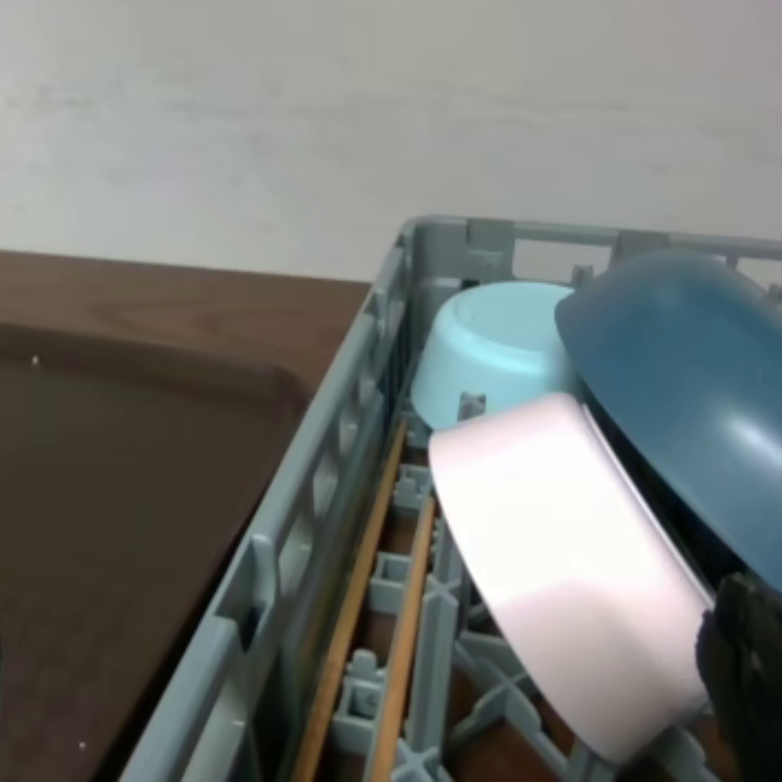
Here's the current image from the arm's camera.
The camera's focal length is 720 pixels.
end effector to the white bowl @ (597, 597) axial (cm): 8
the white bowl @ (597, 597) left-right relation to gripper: right
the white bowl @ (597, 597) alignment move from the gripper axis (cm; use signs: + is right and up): 7, -6
